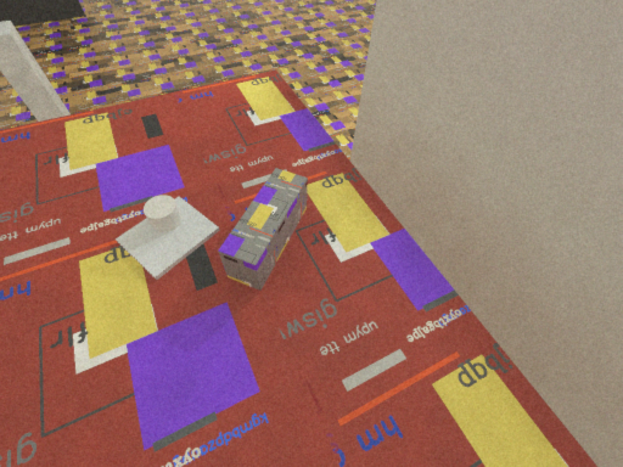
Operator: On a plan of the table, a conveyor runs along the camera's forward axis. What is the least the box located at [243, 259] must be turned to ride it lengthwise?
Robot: ~20 deg
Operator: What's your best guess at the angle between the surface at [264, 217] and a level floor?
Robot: ~0 deg
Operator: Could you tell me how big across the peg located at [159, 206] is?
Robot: ~4.9 centimetres
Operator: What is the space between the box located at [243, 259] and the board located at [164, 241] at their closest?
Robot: ~5.8 centimetres
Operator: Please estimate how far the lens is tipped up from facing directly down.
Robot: ~36 deg
